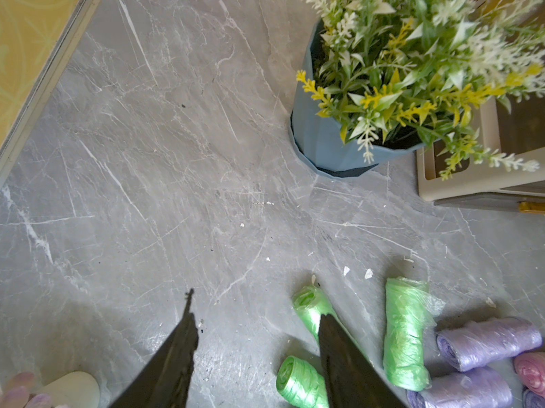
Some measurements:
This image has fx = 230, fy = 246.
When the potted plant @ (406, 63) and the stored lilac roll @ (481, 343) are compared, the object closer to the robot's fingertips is the potted plant.
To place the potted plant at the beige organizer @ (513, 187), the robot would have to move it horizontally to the right in the image.
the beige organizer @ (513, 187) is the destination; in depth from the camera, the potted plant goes farther
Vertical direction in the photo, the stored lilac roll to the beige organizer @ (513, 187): up.
